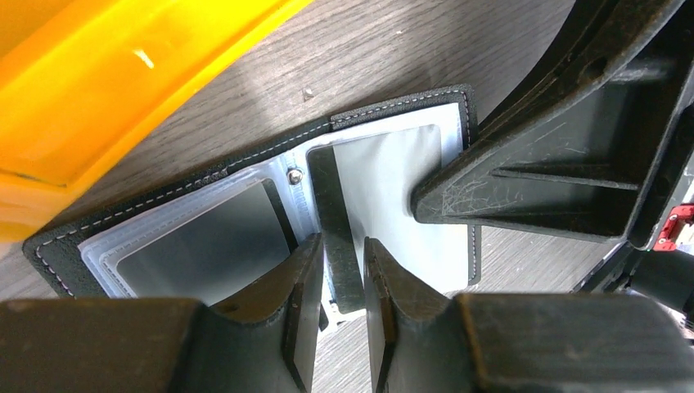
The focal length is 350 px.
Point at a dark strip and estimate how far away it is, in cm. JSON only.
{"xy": [334, 221], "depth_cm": 14.9}
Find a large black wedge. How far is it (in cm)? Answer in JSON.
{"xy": [532, 180], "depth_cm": 13.9}
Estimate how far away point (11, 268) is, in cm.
9.9
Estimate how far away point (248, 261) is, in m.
0.14
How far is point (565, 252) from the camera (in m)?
0.31
